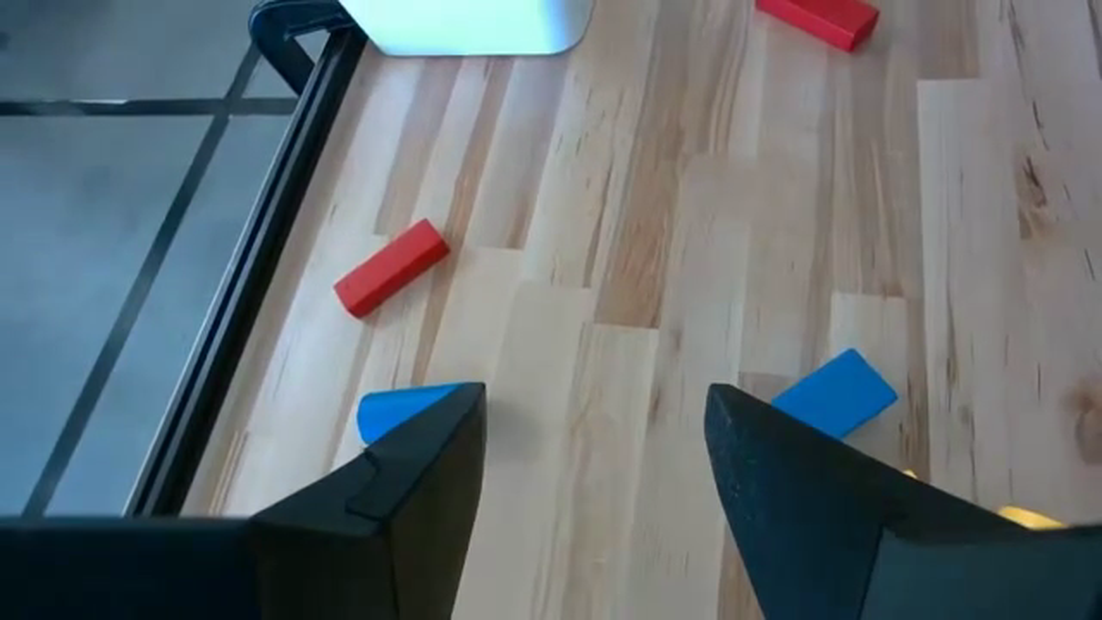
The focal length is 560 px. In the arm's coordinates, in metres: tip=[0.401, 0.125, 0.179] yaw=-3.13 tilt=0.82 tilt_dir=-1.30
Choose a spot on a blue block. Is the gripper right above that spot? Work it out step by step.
Blue block: pixel (839, 396)
Where the gripper would land: (677, 509)
Gap right in the image ≈ 0.077 m
Gap up in the image ≈ 0.043 m
Image right, in the arm's axes = (cos(yaw), sin(yaw)) = (cos(-3.13), sin(-3.13)) = (-1.000, -0.012)
Image up, in the arm's axes = (-sin(yaw), cos(yaw)) = (0.012, -1.000)
Move = gap right · image right + gap up · image up = 0.077 · (-1.000, -0.012) + 0.043 · (0.012, -1.000) = (-0.076, -0.044) m
Target = tip + move = (0.401, 0.125) + (-0.076, -0.044) = (0.325, 0.081) m
Distance to move = √((-0.076)² + (-0.044)²) = 0.088 m
Lined up (within 0.02 m)? 0.088 ≥ 0.02, so no
